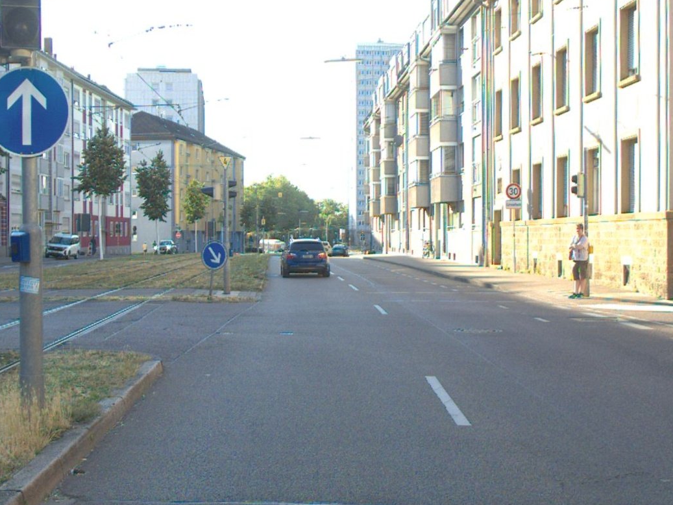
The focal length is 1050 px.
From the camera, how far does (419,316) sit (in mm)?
20112

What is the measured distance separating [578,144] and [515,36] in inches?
367

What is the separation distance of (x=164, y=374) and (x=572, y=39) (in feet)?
81.7

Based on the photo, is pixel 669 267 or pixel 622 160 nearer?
pixel 669 267

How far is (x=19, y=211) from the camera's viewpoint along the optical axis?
78.3 meters

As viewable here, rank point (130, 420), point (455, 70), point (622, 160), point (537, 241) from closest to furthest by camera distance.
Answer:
point (130, 420) → point (622, 160) → point (537, 241) → point (455, 70)

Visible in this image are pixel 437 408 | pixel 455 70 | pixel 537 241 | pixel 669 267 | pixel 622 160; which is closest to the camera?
pixel 437 408

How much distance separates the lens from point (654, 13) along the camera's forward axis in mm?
26151

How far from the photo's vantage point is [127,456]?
7.20m

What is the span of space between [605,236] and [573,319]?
36.4 ft

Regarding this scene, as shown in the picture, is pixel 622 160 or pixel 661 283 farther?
pixel 622 160

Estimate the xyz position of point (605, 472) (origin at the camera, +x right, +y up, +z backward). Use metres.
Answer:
(1.79, -1.39, -7.03)

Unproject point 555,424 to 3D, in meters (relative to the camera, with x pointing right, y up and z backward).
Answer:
(1.80, -1.35, -8.68)

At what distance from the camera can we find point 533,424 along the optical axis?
8741 mm

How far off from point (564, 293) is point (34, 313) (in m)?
14.0

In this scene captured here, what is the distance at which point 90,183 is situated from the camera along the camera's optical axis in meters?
59.6

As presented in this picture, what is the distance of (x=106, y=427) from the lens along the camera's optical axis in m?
7.93

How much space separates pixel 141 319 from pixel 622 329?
8187 millimetres

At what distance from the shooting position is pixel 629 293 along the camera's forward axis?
2654cm

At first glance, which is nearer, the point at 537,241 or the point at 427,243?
the point at 537,241

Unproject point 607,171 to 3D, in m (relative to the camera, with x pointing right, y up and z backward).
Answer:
(7.67, 2.18, -29.93)

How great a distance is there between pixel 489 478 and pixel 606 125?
24746 millimetres

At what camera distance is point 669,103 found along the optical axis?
25496 millimetres
